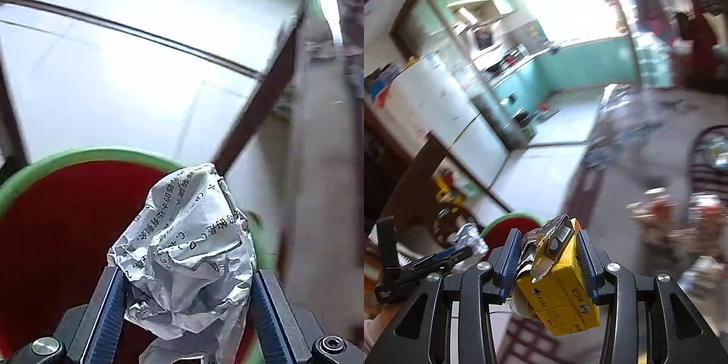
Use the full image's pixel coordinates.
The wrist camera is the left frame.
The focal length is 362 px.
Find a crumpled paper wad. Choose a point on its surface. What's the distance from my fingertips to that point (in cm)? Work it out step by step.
Where the fingertips would meet: pixel (184, 274), depth ≈ 13.1 cm
Crumpled paper wad: pixel (186, 258), depth ≈ 10.6 cm
Ahead = object depth - fingertip depth = 10.6 - 13.1 = -2.5 cm
Right of the fingertips ≈ 0.1 cm
Down from the fingertips ≈ -1.1 cm
Distance = √(ahead² + right² + down²) = √((-2.5)² + 0.1² + (-1.1)²) = 2.7 cm
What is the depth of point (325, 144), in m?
0.294
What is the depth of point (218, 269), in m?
0.107
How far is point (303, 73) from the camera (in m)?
0.384
